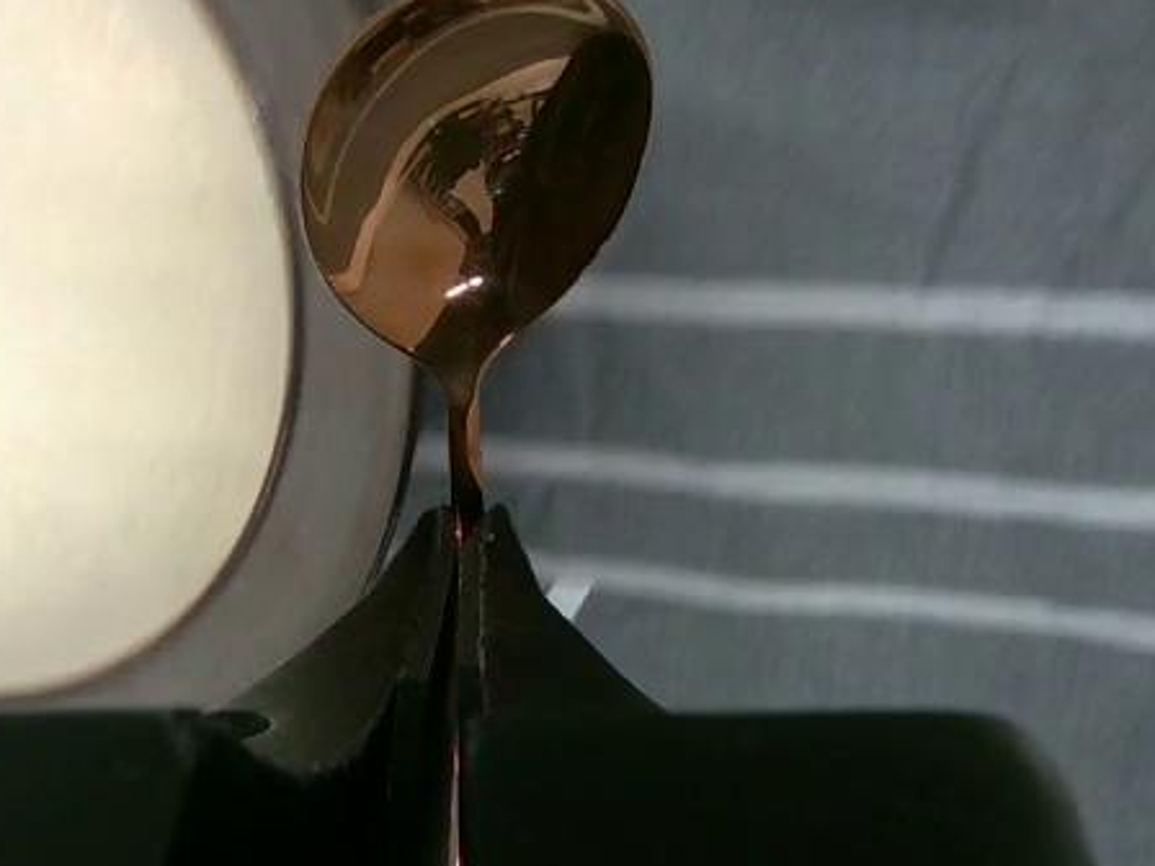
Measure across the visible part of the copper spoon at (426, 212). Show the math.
True size ≈ 3.5 cm
Edge pixels: (305, 156), (573, 281)
Size in pixels = √((573 − 305)² + (281 − 156)²) = 296 px
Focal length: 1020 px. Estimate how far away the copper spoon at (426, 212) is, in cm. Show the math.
Distance from the camera = focal length × true size / size in pixels = 1020 × 3.5 / 296 = 12.1 cm
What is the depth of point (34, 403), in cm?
19.4
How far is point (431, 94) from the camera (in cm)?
11.5
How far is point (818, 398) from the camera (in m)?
0.167
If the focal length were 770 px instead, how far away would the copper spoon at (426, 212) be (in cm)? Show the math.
Distance from the camera = focal length × true size / size in pixels = 770 × 3.5 / 296 = 9.1 cm
